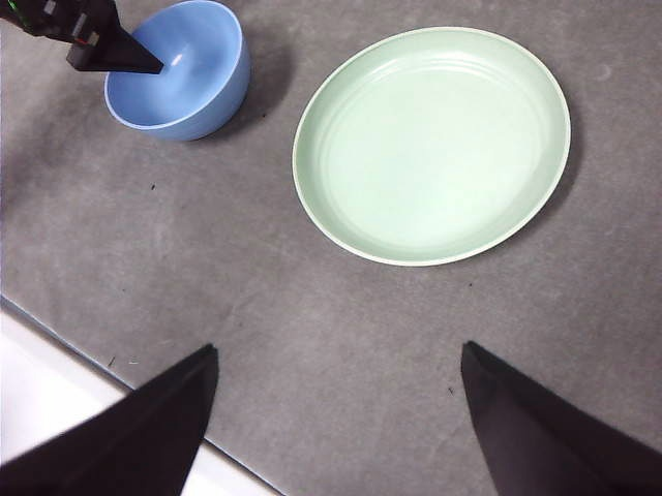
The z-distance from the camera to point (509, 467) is 10 cm.
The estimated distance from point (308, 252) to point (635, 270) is 22 cm.
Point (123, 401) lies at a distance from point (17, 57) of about 65 cm.
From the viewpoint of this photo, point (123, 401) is 9 cm away.
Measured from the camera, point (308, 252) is 37 cm away.
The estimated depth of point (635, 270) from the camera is 30 cm.
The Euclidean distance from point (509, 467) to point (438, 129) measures 31 cm.
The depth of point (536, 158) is 33 cm.
